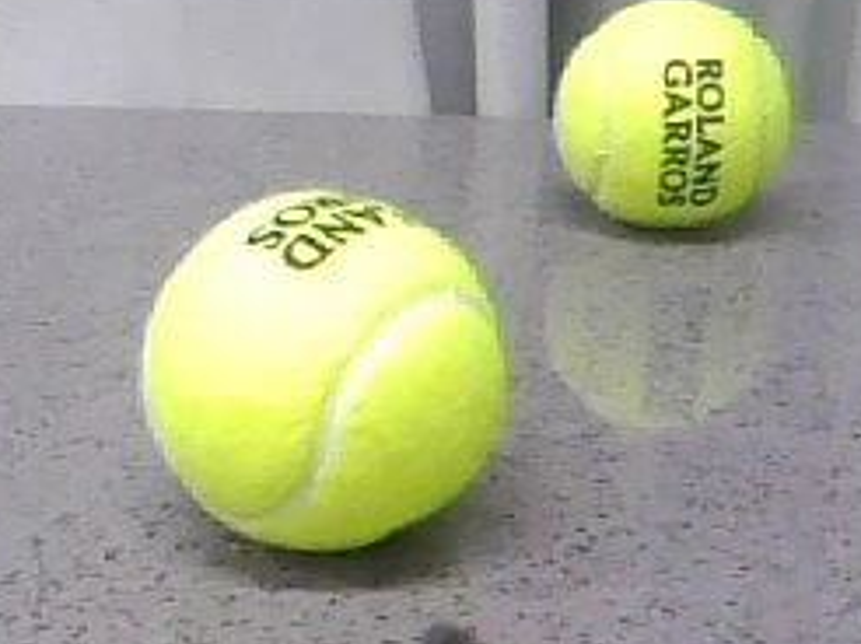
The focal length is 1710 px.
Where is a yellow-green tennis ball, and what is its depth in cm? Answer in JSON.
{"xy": [670, 117], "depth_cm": 49.0}
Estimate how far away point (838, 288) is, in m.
0.478
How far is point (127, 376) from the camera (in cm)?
41.8
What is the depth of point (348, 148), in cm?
61.3
